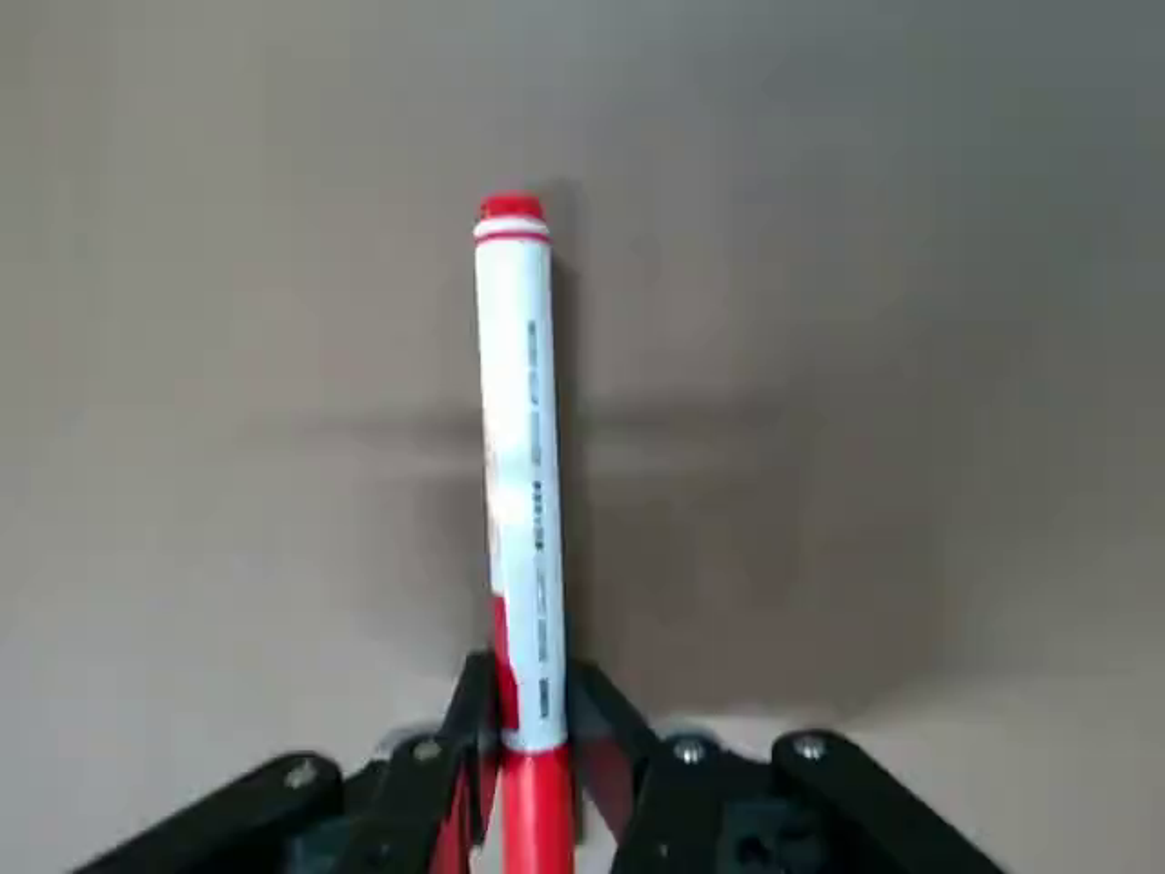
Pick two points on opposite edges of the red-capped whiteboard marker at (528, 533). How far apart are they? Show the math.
Actual span ≈ 1.4 cm
Opposite edges: (490, 535), (559, 532)
Span in pixels = √((559 - 490)² + (535 - 532)²) = 69 px
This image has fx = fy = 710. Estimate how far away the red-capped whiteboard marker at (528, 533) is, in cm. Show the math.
Distance = focal length · actual span / span in pixels = 710 · 1.4 / 69 = 14.4 cm
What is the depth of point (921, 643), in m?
0.14
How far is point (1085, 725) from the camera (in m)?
0.14
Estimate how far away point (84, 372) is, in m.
0.18
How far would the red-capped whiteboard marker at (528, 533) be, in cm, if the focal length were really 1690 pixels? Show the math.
Distance = focal length · actual span / span in pixels = 1690 · 1.4 / 69 = 34.3 cm
